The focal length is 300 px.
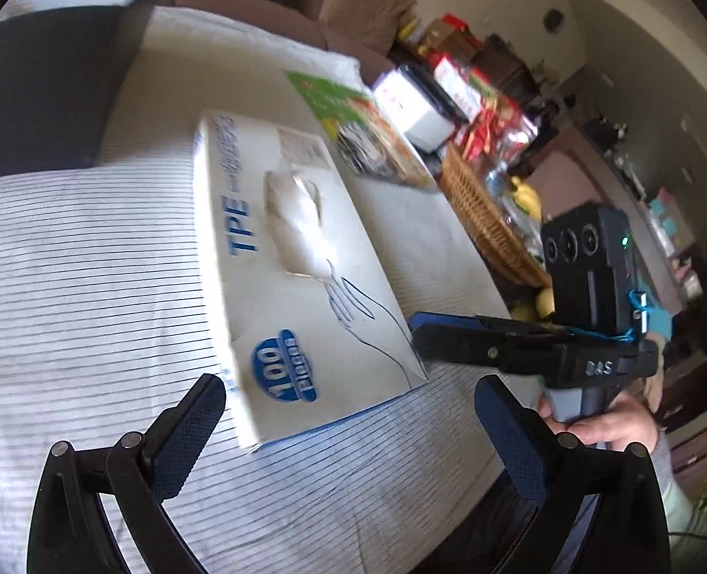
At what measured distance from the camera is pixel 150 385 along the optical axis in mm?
115

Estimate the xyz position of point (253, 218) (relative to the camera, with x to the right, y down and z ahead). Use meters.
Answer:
(-0.064, -0.044, 0.179)

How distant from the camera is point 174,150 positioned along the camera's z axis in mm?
190

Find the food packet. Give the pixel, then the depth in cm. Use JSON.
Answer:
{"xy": [352, 119], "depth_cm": 41.9}

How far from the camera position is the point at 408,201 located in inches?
15.14

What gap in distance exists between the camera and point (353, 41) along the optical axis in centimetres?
109.9

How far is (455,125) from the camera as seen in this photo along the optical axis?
0.524 meters

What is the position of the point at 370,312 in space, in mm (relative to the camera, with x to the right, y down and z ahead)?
(11, 17, 199)

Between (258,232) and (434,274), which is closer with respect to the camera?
(258,232)

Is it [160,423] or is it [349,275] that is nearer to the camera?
[160,423]

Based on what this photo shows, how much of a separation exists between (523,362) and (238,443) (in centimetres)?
14.1

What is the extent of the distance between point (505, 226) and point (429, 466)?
0.353 m

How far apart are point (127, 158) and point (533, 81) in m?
3.055

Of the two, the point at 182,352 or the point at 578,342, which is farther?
the point at 182,352

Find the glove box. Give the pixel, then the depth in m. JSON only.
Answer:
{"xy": [299, 288], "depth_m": 0.172}

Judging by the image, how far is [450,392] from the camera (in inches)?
9.74

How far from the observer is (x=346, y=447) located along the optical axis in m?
0.164

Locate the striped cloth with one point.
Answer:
(86,279)

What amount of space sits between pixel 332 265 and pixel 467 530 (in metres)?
0.251

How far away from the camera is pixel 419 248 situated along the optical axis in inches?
13.14
